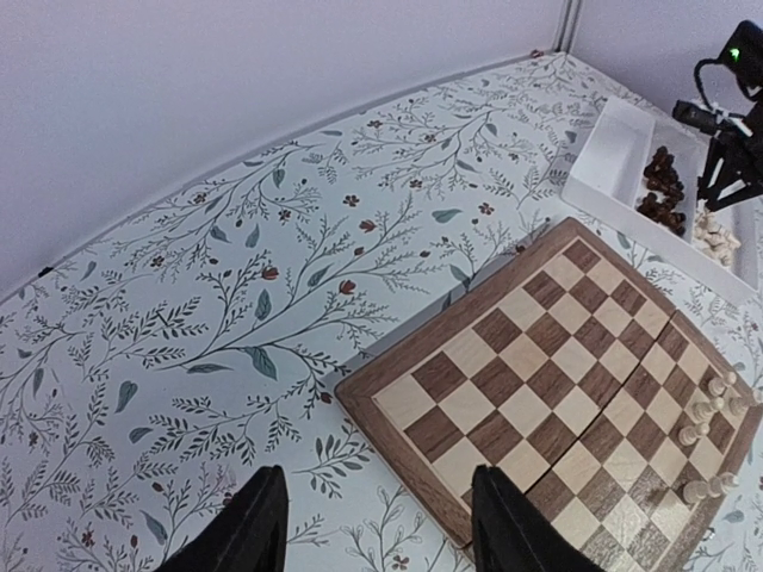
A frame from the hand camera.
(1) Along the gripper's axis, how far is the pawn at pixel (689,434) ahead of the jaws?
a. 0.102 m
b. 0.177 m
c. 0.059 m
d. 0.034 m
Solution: a
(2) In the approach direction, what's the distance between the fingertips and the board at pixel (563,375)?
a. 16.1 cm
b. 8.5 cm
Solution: a
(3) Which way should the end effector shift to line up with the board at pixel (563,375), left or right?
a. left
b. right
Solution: b
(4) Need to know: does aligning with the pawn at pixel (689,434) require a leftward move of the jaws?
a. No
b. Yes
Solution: a
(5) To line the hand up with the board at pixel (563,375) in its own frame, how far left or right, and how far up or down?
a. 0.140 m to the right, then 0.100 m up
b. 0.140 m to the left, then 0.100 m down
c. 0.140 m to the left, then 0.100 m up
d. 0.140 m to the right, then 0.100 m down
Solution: d
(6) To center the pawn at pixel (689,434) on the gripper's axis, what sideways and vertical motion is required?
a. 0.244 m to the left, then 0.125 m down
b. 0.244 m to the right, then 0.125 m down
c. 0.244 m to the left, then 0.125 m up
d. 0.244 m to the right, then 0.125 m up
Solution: b
